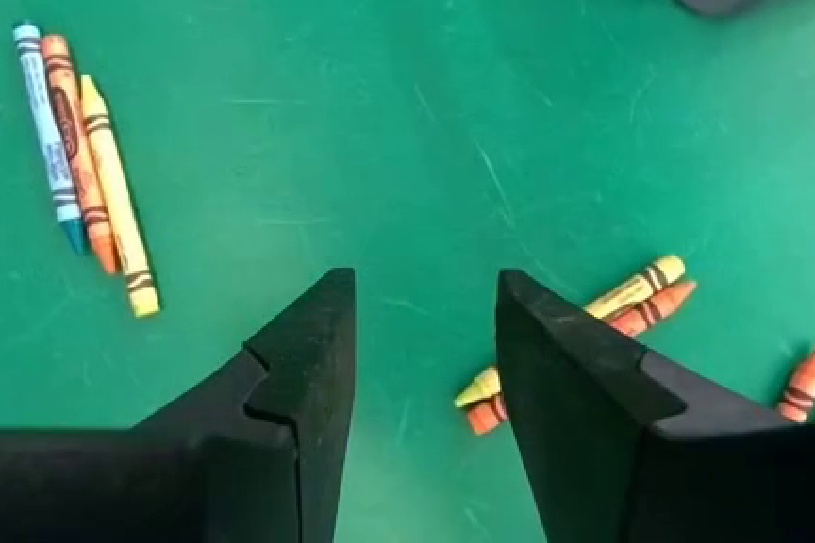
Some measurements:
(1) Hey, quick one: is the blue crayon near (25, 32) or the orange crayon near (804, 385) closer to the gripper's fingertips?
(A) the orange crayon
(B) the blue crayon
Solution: A
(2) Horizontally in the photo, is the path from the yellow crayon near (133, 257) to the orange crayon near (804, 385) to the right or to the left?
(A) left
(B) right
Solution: B
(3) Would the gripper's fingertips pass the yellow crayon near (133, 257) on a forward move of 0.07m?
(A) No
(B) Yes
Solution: A
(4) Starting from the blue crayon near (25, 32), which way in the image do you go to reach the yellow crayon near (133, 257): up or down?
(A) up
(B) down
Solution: B
